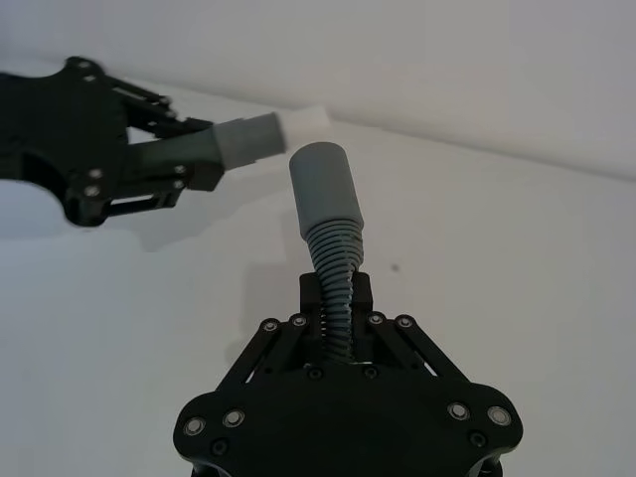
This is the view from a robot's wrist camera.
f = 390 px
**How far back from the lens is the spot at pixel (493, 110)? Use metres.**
approx. 0.359 m

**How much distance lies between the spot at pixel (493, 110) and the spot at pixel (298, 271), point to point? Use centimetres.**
approx. 23.3 cm

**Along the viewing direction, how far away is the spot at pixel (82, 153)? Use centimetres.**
approx. 15.9 cm

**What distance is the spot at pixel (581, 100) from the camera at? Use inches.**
approx. 12.8 in

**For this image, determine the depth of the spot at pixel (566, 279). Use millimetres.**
approx. 290 mm

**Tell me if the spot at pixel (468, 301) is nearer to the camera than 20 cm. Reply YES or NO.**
NO

